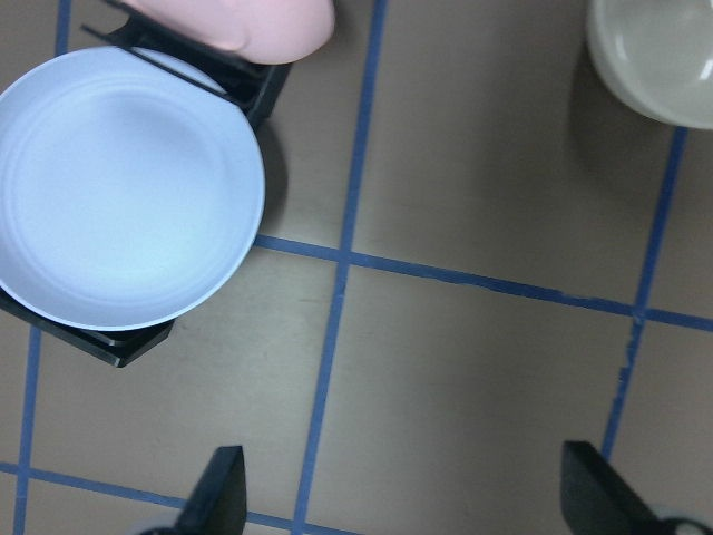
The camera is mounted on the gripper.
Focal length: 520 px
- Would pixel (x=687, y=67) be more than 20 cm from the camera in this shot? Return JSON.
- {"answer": true}
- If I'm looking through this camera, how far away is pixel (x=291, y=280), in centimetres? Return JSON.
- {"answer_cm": 42.4}
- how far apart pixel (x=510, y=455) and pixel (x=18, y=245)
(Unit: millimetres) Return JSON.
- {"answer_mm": 418}
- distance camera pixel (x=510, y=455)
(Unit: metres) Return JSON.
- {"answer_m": 0.439}
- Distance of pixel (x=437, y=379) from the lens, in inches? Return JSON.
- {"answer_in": 17.0}
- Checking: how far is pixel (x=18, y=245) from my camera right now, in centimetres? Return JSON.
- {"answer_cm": 36.9}
